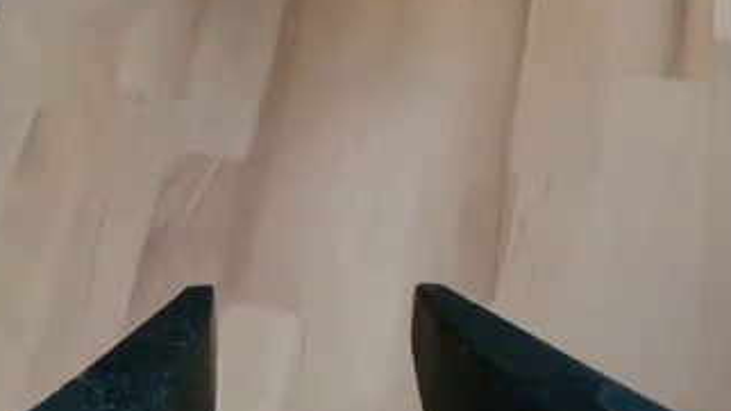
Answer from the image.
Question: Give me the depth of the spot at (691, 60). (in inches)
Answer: 16.2 inches.

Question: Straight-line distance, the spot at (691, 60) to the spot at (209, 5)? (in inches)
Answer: The distance is about 10.6 inches.

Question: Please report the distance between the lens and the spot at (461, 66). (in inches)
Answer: Its depth is about 16.4 inches.

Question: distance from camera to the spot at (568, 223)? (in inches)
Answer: Depth: 15.3 inches.

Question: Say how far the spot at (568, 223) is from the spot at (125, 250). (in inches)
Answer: Somewhere around 9.2 inches.

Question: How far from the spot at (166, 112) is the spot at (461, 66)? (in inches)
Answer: Close to 6.7 inches.

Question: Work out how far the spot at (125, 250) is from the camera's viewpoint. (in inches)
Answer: 15.5 inches from the camera.

